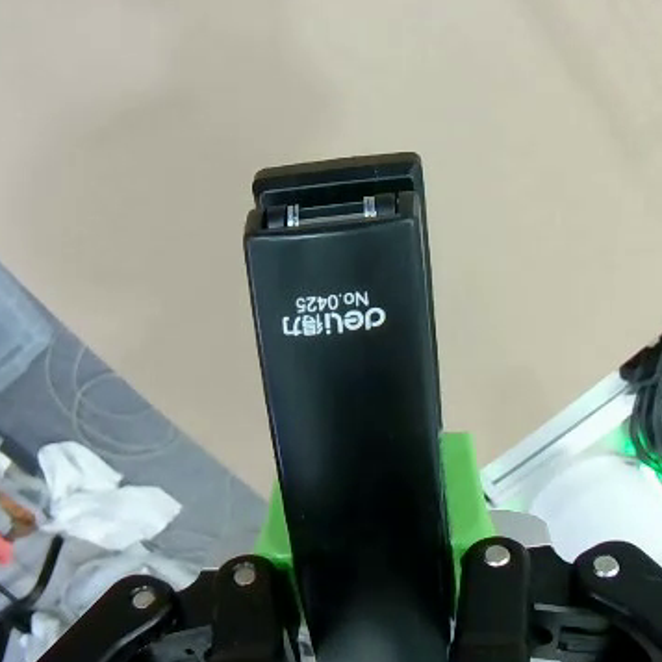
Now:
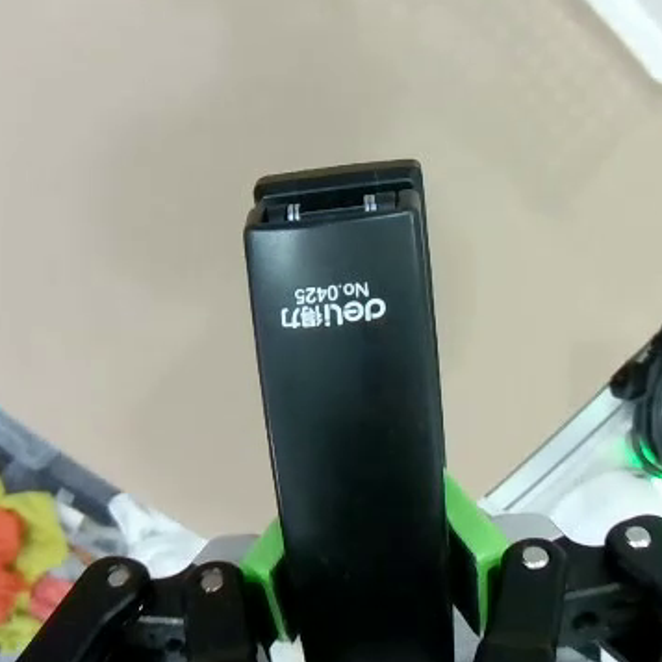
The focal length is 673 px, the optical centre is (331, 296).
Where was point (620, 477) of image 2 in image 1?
[612, 462]
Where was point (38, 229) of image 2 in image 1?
[116, 82]
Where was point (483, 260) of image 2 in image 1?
[562, 198]
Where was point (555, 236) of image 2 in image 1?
[629, 188]
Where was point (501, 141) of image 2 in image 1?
[599, 86]
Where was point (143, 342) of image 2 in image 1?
[204, 226]
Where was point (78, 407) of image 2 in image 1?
[111, 291]
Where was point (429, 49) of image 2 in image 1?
out of view
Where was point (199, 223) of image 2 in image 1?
[296, 106]
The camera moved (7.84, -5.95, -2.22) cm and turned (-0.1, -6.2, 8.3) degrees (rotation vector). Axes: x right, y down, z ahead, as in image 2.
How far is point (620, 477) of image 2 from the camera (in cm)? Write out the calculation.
In image 1: (612, 462)
Lens distortion: too large to triangulate
Depth by eye: about 59.4 cm
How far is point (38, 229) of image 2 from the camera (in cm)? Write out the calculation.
In image 1: (116, 82)
Lens distortion: too large to triangulate
Depth by eye: about 36.6 cm
